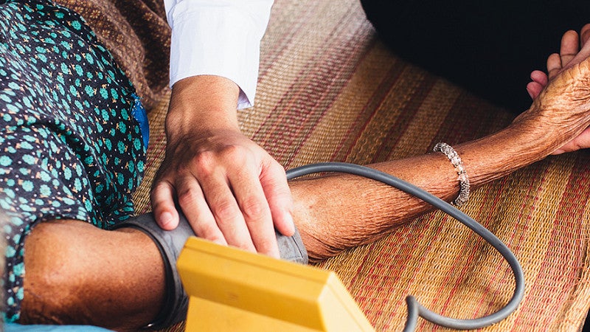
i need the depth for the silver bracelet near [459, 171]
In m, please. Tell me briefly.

Around 0.949 m.

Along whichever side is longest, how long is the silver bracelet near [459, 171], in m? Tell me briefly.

Maybe 0.063 m.

